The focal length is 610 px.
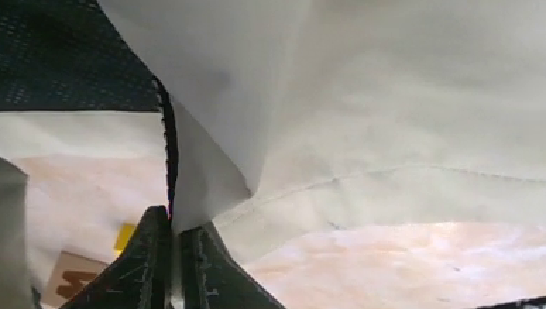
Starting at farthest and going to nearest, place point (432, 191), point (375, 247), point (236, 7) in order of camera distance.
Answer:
point (375, 247)
point (432, 191)
point (236, 7)

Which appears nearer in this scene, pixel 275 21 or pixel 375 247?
pixel 275 21

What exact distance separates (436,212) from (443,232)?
21mm

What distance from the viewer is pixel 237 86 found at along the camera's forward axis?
0.146 meters

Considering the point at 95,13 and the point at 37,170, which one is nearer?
the point at 95,13

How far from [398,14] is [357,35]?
0.011 metres

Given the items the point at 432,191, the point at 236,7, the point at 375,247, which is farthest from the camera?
the point at 375,247

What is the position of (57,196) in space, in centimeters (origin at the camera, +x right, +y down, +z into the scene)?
(-9.5, 1.9, 25.8)

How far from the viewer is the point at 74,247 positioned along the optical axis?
0.312m

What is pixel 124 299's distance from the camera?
85 millimetres

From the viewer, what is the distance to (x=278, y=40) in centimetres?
13.9

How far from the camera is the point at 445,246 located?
21.7cm

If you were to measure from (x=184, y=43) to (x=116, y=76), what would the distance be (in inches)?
1.34

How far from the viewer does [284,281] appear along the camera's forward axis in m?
0.281

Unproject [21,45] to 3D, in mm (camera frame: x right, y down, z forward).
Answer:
(-71, -30, 163)

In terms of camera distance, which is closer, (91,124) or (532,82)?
(532,82)

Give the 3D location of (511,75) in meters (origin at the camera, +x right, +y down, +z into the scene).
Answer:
(0.051, -0.017, 0.138)

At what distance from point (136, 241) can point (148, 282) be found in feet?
0.070

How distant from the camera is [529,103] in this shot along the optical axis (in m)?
0.144

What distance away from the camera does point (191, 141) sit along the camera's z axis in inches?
5.59

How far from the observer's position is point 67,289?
312 mm

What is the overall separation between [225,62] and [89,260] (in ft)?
0.693

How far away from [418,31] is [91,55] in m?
0.084
